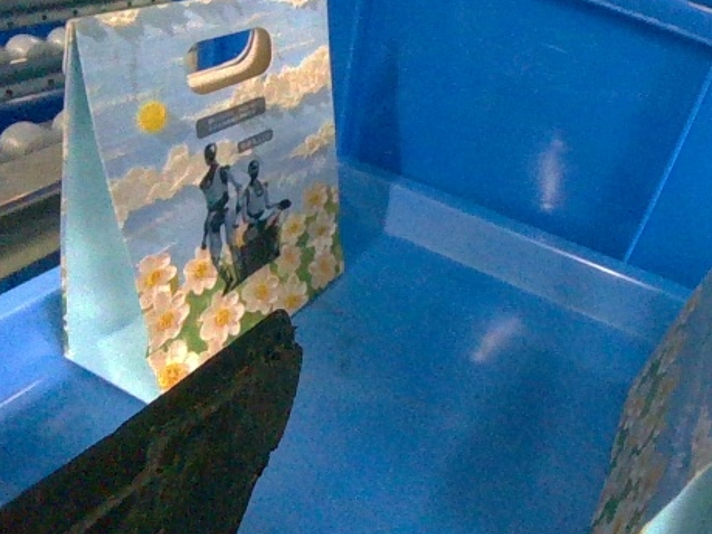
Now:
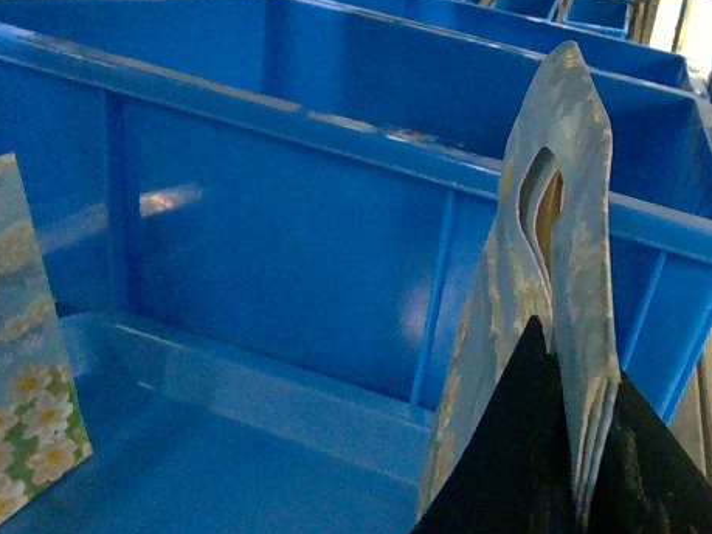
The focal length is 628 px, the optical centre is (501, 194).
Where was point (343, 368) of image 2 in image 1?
[563, 221]
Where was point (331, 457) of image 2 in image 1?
[547, 299]
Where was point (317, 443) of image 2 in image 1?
[534, 286]
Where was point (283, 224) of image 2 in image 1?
[533, 77]
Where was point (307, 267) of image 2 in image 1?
[549, 121]
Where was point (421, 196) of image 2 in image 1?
[687, 57]
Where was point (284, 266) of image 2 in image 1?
[524, 118]
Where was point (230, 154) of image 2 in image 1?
[493, 4]
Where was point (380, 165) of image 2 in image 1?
[654, 22]
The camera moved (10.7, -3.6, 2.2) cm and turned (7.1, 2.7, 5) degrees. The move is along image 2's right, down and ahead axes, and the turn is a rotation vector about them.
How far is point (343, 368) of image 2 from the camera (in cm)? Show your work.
Same point in image 1: (563, 221)
Lens distortion: small
Corrected for the turn = (563, 221) rotated by (-7.1, -2.7, -5) degrees = (539, 295)
Parallax in x = 539 - 343 = 196 px
Pixels from centre = 539 - 501 = 38 px
Depth = (focal length × move right - pixels from centre × move ahead) / parallax = (628 × 10.7 - 38 × 2.2) / 196 = (6719.6 - 83.6) / 196 = 6636 / 196 = 33.9 cm
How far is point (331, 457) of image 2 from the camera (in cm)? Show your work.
Same point in image 1: (547, 299)
Lens distortion: small
Corrected for the turn = (547, 299) rotated by (-7.1, -2.7, -5) degrees = (531, 377)
Parallax in x = 531 - 331 = 200 px
Pixels from centre = 531 - 501 = 30 px
Depth = (focal length × move right - pixels from centre × move ahead) / parallax = (628 × 10.7 - 30 × 2.2) / 200 = (6719.6 - 66) / 200 = 6653.6 / 200 = 33.3 cm
